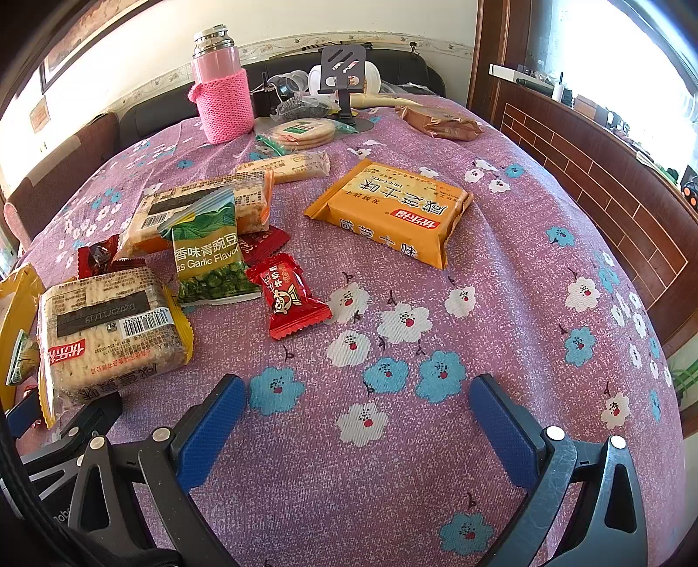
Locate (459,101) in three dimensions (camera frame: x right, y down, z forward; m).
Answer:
(0.607, -1.167, 1.175)

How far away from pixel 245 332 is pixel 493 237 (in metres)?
0.16

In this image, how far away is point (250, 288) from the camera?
0.14 metres

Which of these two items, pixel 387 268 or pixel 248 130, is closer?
pixel 387 268

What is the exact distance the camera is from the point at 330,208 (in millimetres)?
168

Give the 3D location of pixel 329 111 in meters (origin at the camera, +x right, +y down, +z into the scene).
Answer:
(-0.038, -0.267, 0.311)

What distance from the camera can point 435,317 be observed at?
13.4 centimetres

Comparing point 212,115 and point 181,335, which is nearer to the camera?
point 181,335

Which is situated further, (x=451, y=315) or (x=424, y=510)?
(x=451, y=315)

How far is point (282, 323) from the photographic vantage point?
0.13m

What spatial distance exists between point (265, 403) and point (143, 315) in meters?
0.08

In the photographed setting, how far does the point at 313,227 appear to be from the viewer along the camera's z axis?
0.580 ft

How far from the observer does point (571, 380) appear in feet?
0.34

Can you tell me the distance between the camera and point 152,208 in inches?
5.79

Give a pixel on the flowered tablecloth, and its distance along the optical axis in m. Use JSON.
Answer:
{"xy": [502, 314], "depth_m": 0.128}

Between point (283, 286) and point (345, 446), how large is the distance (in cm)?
7.8

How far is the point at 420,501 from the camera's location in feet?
0.27

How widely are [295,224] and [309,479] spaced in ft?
0.51
